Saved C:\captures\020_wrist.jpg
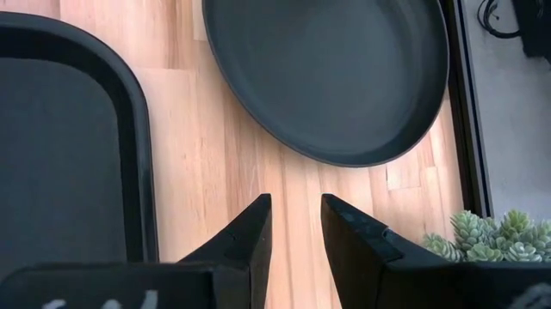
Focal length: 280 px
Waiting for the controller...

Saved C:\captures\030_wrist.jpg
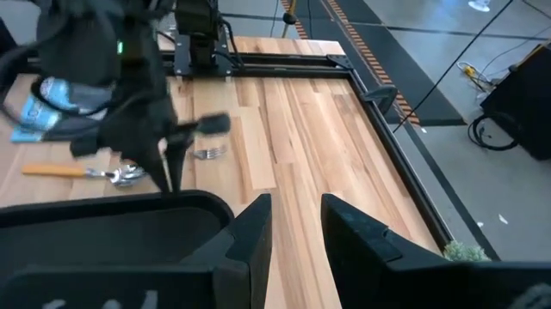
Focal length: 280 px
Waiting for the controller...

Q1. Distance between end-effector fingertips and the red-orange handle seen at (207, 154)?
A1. Distance from the fingertips to the red-orange handle seen at (207, 154): 0.419 m.

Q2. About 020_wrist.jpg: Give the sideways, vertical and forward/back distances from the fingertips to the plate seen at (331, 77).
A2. For the tool tip to get to the plate seen at (331, 77), move it 0.046 m to the right, 0.032 m up and 0.189 m forward.

